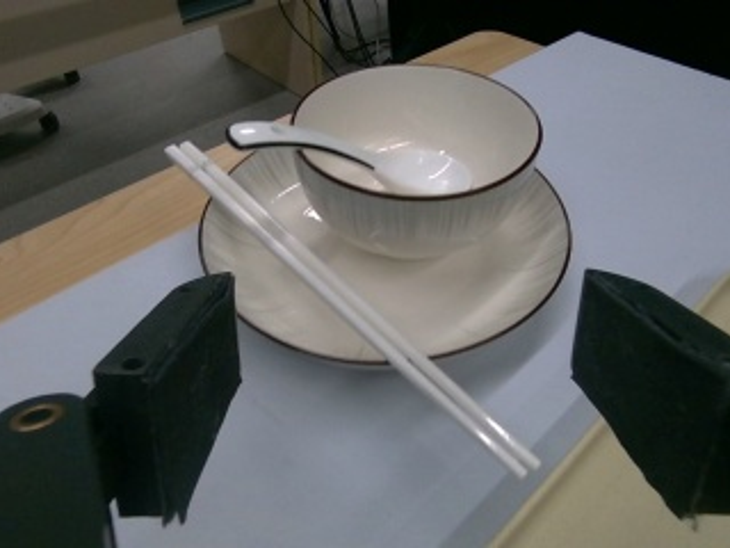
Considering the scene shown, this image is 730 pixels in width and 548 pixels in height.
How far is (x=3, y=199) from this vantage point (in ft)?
4.262

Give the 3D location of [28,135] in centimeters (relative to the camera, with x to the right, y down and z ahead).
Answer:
(-105.1, -43.1, 150.4)

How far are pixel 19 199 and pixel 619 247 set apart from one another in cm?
149.6

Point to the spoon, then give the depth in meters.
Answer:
(352, 156), 0.220 meters

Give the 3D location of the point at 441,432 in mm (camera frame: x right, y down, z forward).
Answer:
(30, 63, 198)

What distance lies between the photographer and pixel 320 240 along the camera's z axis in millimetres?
261

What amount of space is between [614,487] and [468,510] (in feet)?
0.176

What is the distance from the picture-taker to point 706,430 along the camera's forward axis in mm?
67

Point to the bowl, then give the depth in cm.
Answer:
(404, 222), 19.6 cm

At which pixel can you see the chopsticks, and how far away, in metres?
[352,307], 0.193 metres

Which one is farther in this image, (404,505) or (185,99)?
(185,99)

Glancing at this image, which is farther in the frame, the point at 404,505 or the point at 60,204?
the point at 60,204

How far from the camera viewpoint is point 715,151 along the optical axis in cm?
32.7

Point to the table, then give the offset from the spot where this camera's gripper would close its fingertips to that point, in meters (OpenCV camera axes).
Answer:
(21, 343), offset (-0.172, 0.027, 0.118)

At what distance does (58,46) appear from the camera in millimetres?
1029

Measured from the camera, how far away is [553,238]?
0.238 meters

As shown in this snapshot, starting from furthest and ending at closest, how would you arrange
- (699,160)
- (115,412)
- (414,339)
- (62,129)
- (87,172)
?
(62,129), (87,172), (699,160), (414,339), (115,412)

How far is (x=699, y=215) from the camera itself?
284 mm

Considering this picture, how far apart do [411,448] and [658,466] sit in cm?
12.5

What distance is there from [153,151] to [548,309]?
56.79 inches

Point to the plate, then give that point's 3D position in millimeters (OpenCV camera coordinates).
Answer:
(493, 302), at (60, 13, 232)

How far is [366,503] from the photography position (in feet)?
0.589
